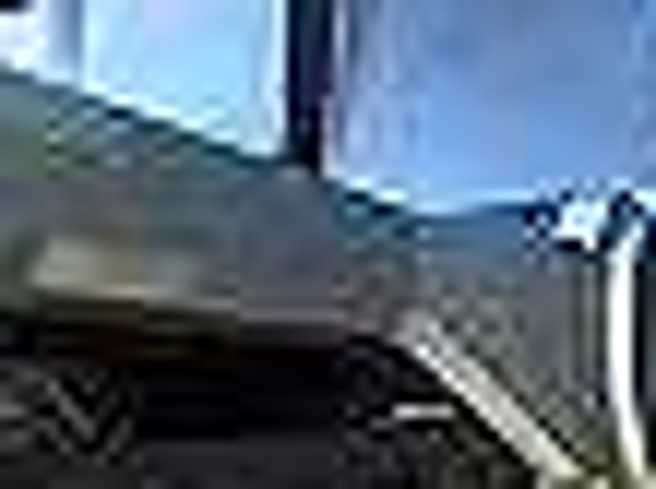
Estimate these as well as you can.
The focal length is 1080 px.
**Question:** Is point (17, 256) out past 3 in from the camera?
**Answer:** Yes.

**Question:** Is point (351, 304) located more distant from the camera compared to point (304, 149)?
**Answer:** No.

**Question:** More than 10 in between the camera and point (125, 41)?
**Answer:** Yes.

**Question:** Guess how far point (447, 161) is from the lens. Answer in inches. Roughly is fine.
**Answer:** 20

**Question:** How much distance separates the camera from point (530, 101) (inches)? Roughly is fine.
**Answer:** 19

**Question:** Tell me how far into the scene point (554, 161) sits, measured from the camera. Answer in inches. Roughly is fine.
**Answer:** 18

